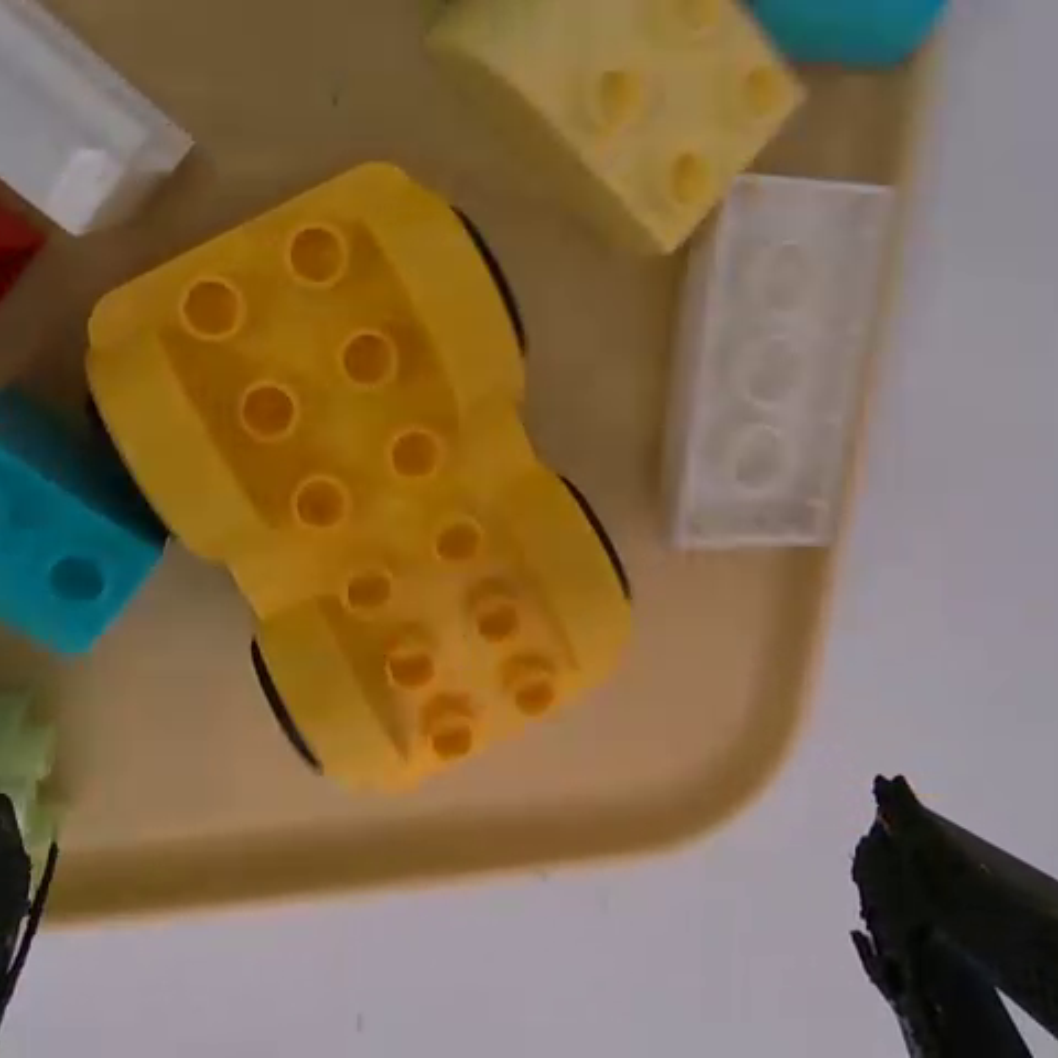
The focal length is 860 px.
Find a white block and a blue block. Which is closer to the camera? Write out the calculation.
White block: pixel (783, 364), depth ~ 15.4 cm
Blue block: pixel (25, 523), depth ~ 11.6 cm
Comparison: 11.6 < 15.4
Closer to the camera: blue block
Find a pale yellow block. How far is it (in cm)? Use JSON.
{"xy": [629, 100], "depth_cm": 12.4}
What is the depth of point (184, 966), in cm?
18.0
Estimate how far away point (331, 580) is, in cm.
13.6
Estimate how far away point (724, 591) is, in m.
0.178
